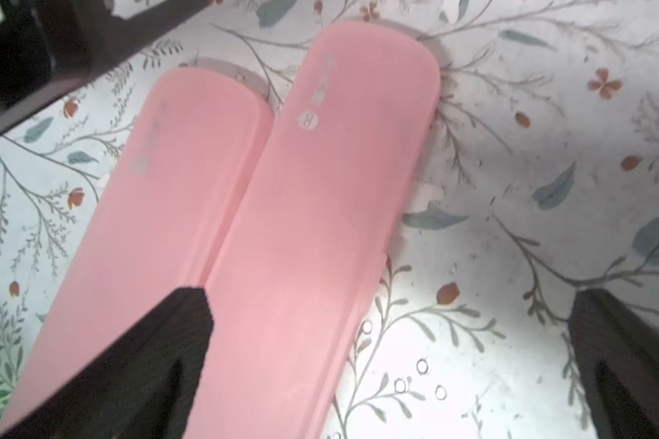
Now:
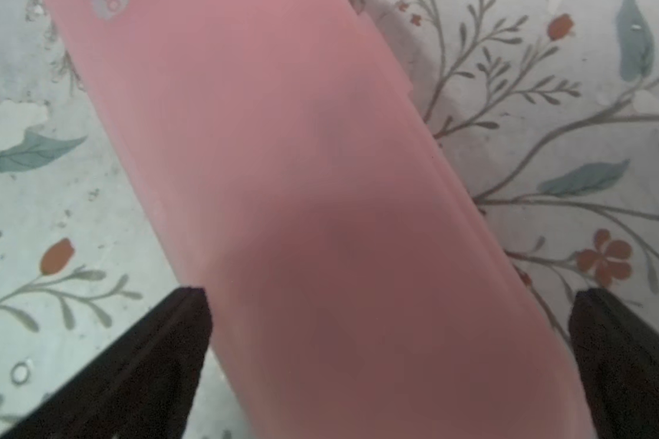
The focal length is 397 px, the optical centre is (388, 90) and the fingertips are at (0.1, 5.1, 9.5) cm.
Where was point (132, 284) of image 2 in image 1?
[498, 327]
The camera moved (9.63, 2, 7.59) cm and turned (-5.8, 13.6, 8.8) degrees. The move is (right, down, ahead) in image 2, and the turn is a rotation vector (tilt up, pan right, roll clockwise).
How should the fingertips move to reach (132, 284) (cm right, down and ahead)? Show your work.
In image 1: (498, 327)
Lens distortion: small
Without the rotation = (498, 327) rotated by (5.8, -13.6, -8.8) degrees = (427, 256)
Shift in x = 427 − 132 = 295 px
Pixels from centre = 427 − 388 = 39 px
Depth = (focal length × move right − pixels from centre × move ahead) / shift = (397 × 9.63 − 39 × 7.59) / 295 = (3823.11 − 296.01) / 295 = 3527.1 / 295 = 12.0 cm
Right of the camera ≈ -7.8 cm
Down from the camera ≈ 5.4 cm
Offset = (right, down, depth) − fingertips = (-7.8, 5.4, 12.0) − (0.1, 5.1, 9.5) = (-7.9, 0.3, 2.5) cm
If I closed now, would that point be between the fingertips? no
